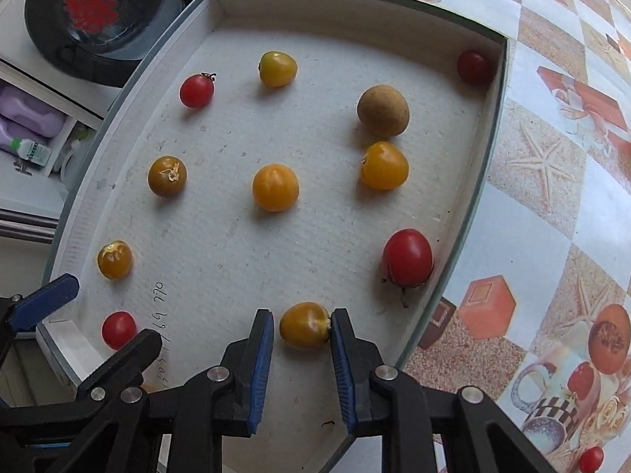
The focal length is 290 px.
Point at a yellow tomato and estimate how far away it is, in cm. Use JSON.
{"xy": [304, 325], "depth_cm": 11.4}
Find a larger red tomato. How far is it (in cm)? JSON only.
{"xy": [407, 256], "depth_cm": 10.7}
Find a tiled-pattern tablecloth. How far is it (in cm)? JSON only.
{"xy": [542, 217], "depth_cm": 11.0}
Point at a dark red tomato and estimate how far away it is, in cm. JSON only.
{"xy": [473, 65], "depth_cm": 11.2}
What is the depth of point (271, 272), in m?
0.136
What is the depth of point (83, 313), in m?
0.170
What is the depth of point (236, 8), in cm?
15.9
